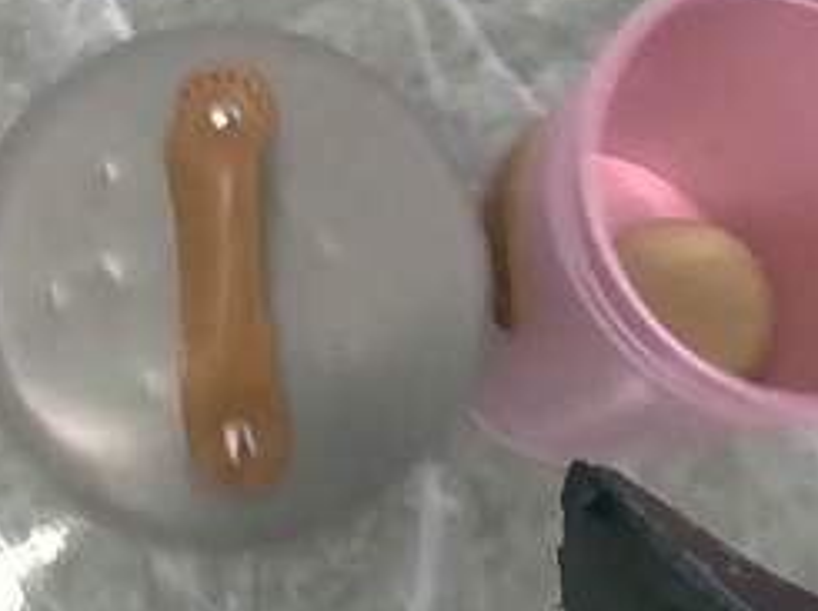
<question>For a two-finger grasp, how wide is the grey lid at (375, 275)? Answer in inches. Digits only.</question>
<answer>4.2</answer>
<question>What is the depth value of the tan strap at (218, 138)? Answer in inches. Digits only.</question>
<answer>9.9</answer>
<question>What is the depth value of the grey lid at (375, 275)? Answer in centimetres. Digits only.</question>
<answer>26.0</answer>
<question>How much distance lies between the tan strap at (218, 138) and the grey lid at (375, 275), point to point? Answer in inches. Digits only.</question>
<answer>1.6</answer>
